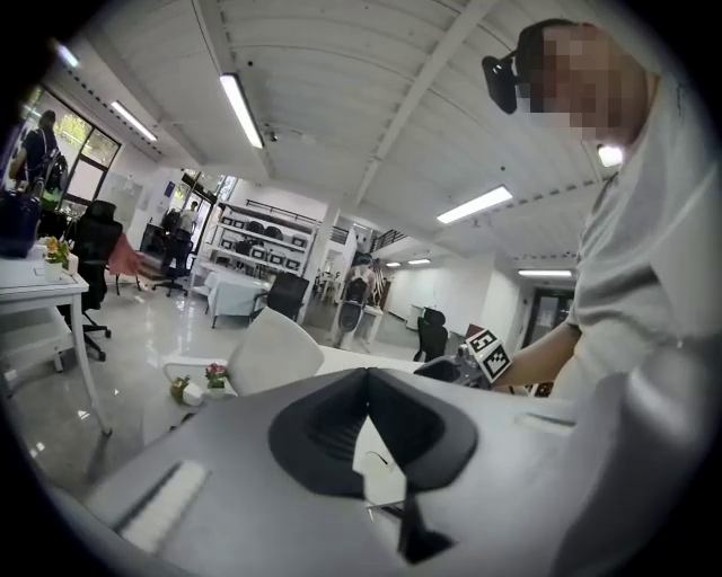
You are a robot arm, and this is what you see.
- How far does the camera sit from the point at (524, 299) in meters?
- The depth is 3.72 m.
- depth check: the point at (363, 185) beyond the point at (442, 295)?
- No
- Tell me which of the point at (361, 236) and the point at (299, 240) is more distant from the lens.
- It's the point at (361, 236).
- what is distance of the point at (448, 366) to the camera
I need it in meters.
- The point at (448, 366) sits about 0.35 m away.
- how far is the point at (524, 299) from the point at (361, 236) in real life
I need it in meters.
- It comes to 5.21 m.
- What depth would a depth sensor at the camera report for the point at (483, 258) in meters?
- Estimated at 3.71 m.
